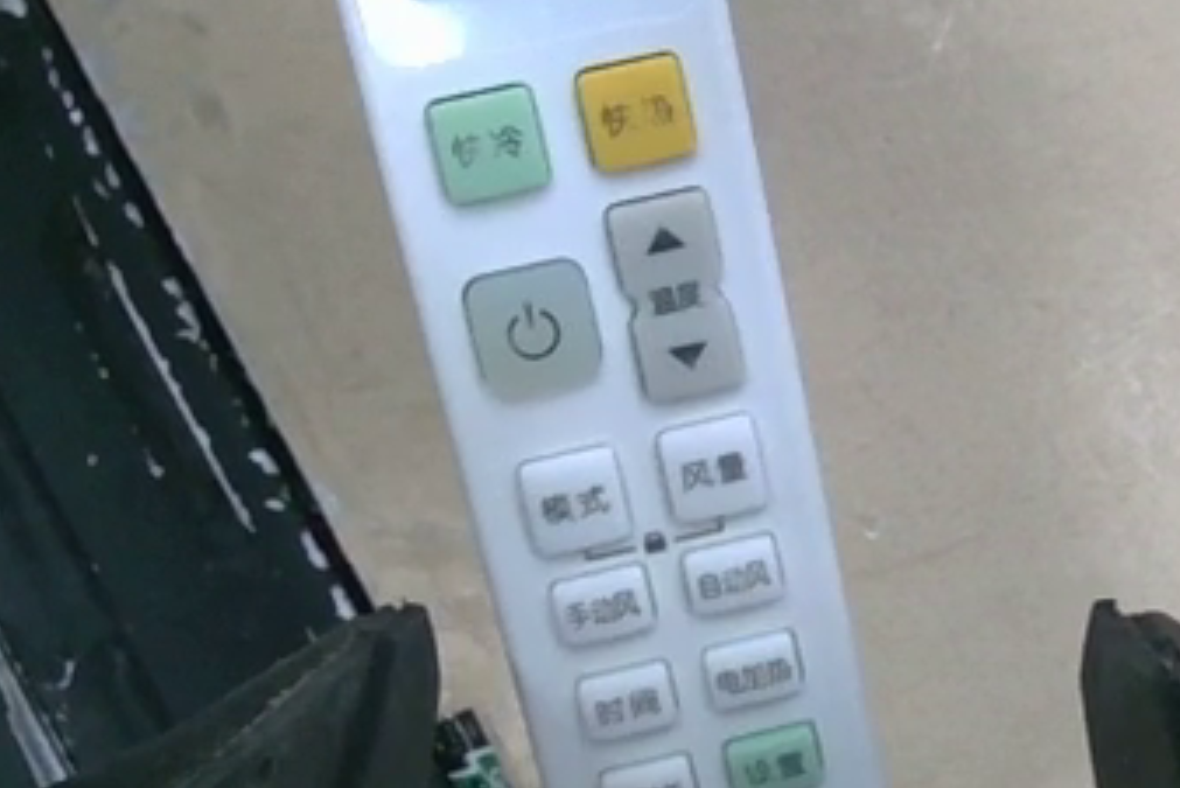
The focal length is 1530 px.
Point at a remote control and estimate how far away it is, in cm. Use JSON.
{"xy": [530, 8], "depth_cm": 14.0}
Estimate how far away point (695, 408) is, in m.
0.151
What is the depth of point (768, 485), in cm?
15.4
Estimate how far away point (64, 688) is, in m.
0.292
